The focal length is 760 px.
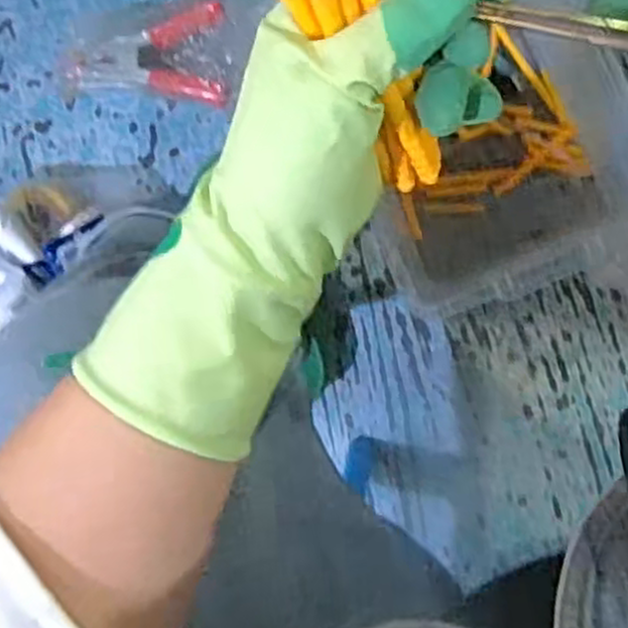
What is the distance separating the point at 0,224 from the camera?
0.721 m

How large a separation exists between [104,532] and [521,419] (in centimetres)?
55.8

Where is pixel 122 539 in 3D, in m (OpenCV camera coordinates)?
(-0.059, 0.068, 0.262)

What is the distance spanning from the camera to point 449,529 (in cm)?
76.8

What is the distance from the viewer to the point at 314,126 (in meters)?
0.238

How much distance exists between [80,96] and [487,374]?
508 millimetres

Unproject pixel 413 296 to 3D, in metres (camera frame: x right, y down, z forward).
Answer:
(0.099, -0.022, 0.753)

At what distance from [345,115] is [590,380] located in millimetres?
575

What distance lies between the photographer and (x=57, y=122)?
80.7cm

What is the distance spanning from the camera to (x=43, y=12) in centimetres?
80.1

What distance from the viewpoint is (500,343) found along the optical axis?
2.453 feet

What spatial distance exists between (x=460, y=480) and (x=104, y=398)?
1.817 ft

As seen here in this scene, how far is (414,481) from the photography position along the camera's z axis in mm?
774

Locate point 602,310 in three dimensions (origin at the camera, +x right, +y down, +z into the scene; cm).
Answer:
(27.7, -0.7, 72.8)

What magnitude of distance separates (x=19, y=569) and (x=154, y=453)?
4.9 centimetres

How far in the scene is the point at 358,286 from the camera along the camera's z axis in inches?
30.24

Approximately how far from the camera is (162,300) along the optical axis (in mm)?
256

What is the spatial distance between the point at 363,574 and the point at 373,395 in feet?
1.260
